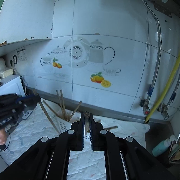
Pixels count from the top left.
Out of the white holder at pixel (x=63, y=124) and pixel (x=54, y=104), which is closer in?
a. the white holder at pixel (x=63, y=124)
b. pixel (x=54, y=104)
a
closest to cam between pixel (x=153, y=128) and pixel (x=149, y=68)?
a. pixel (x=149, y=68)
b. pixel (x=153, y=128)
a
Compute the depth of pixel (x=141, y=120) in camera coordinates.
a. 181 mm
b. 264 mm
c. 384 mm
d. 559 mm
c
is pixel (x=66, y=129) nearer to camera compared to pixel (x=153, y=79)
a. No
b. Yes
a
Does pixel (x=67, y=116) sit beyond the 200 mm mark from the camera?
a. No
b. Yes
b
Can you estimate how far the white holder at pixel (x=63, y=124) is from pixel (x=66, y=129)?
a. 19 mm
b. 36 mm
b
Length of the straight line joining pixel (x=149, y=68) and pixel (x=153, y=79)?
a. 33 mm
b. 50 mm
b
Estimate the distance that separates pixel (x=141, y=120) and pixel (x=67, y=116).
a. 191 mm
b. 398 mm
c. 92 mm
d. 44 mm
b
